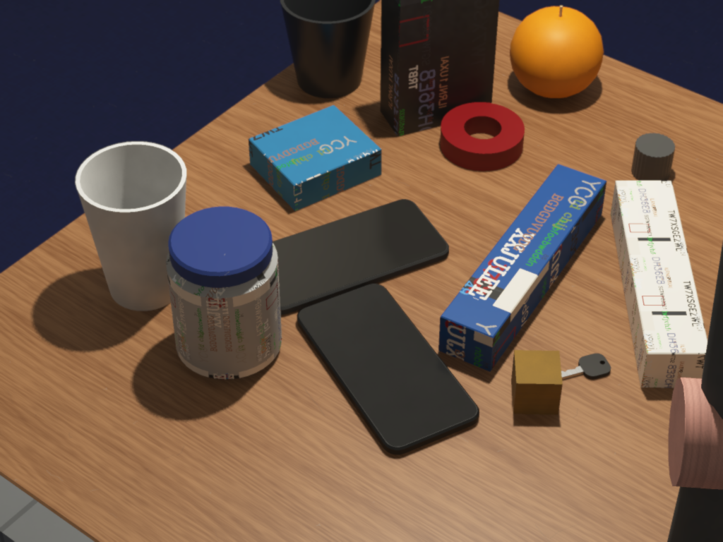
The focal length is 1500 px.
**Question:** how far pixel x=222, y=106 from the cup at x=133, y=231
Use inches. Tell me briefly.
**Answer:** The actual distance between pixel x=222, y=106 and the cup at x=133, y=231 is close to 64.9 in.

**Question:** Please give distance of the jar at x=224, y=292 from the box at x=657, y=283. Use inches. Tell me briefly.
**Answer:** The jar at x=224, y=292 and the box at x=657, y=283 are 12.7 in apart.

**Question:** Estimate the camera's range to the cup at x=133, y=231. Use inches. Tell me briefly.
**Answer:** The distance from the camera to the cup at x=133, y=231 is 42.1 in.

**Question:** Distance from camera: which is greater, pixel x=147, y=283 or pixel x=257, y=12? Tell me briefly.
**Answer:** Seen from the camera, of pixel x=147, y=283 and pixel x=257, y=12 the further one is pixel x=257, y=12.

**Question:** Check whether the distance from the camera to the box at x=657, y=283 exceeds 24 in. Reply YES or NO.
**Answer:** YES

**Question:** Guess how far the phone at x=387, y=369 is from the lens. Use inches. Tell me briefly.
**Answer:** In camera coordinates, the phone at x=387, y=369 has a depth of 42.6 in.

